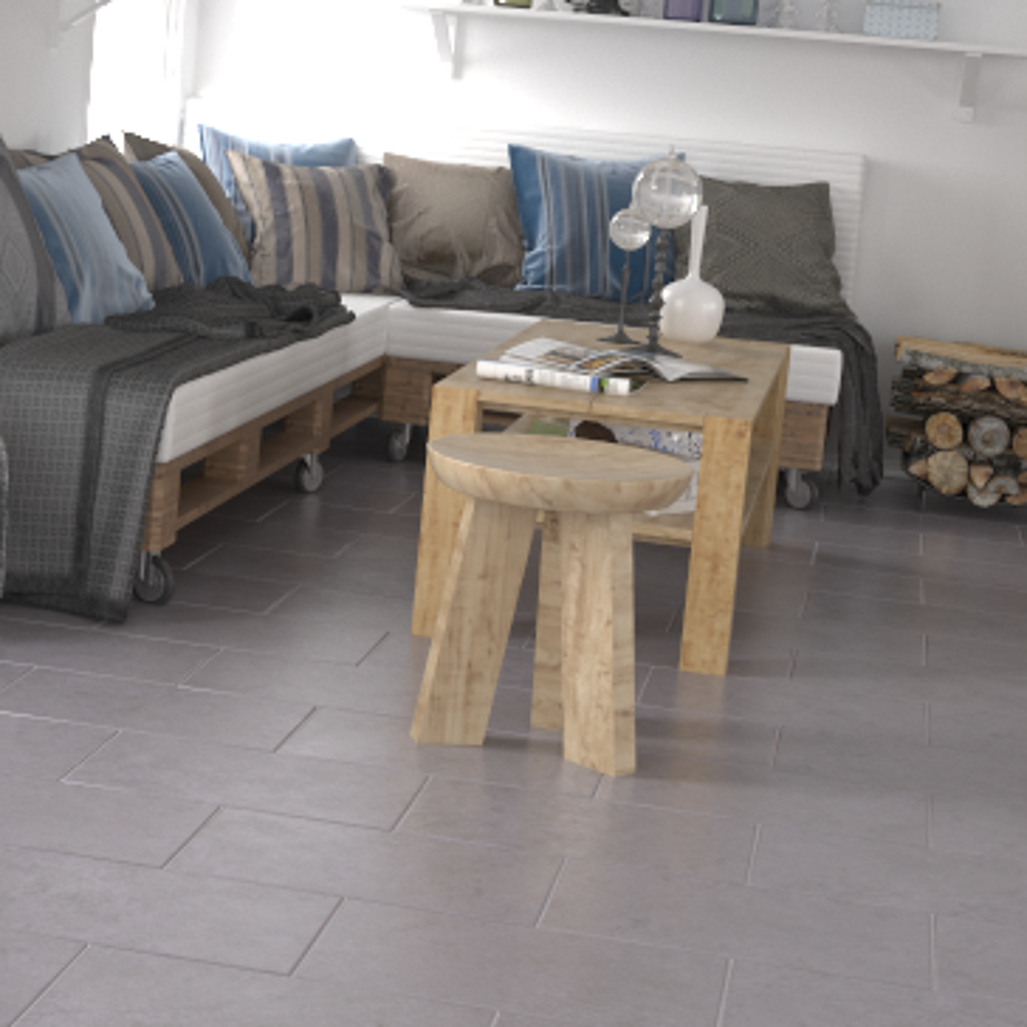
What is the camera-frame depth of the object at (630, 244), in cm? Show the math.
Opposite edges: (631, 208), (630, 345)
True size parallel to the image plane ≈ 31.6 cm
Apparent size = sqrt((631 - 630)^2 + (345 - 208)^2) = 137 px
Focal length ≈ 2500 px
Depth = focal length * true size / apparent size = 2500 * 31.6 / 137 = 576.6 cm
